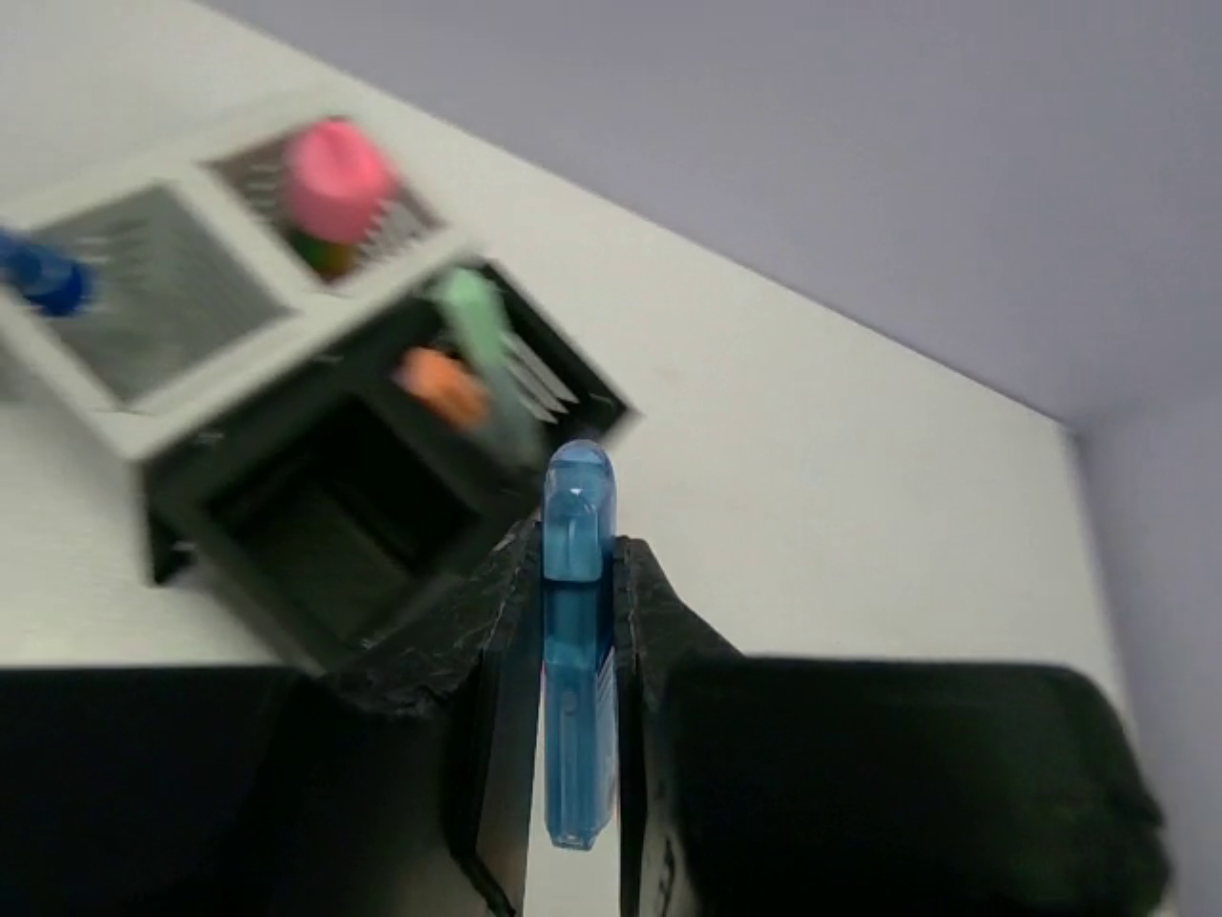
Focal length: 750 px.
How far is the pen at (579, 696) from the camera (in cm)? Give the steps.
True span ≈ 6.9 cm
Edges: (579, 442), (579, 849)
Apparent span = 849 - 442 = 407 px
Distance from the camera = focal length * true span / apparent span = 750 * 6.9 / 407 = 12.7 cm
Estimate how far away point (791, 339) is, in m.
0.659
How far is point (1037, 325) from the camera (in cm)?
70.2
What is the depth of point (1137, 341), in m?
0.705
